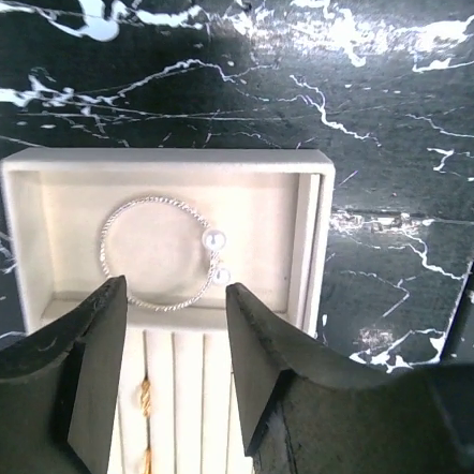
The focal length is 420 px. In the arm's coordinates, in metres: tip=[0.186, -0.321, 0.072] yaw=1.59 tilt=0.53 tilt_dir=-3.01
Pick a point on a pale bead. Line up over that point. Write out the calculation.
Pale bead: pixel (215, 240)
Spot straight below the gripper: (187, 238)
Offset right in the image ≈ 0.013 m
Offset up in the image ≈ 0.000 m
Image right, in the arm's axes = (cos(yaw), sin(yaw)) = (cos(1.59), sin(1.59)) = (-0.019, 1.000)
Image up, in the arm's axes = (-sin(yaw), cos(yaw)) = (-1.000, -0.019)
Move = offset right × image right + offset up × image up = 0.013 × (-0.019, 1.000) + 0.000 × (-1.000, -0.019) = (0.000, 0.013) m
New position = tip + move = (0.186, -0.321) + (0.000, 0.013) = (0.186, -0.308) m
Distance to move = √(0.000² + 0.013²) = 0.013 m
Lined up already (within 0.02 m)? 0.013 < 0.02, so yes
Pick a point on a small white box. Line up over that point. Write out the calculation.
Small white box: pixel (266, 197)
Spot straight below the gripper: (187, 238)
Offset right in the image ≈ 0.035 m
Offset up in the image ≈ 0.021 m
Image right, in the arm's axes = (cos(yaw), sin(yaw)) = (cos(1.59), sin(1.59)) = (-0.019, 1.000)
Image up, in the arm's axes = (-sin(yaw), cos(yaw)) = (-1.000, -0.019)
Move = offset right × image right + offset up × image up = 0.035 × (-0.019, 1.000) + 0.021 × (-1.000, -0.019) = (-0.022, 0.035) m
New position = tip + move = (0.186, -0.321) + (-0.022, 0.035) = (0.164, -0.286) m
Distance to move = √((-0.022)² + 0.035²) = 0.041 m
Lined up already (within 0.02 m)? 0.041 ≥ 0.02, so no
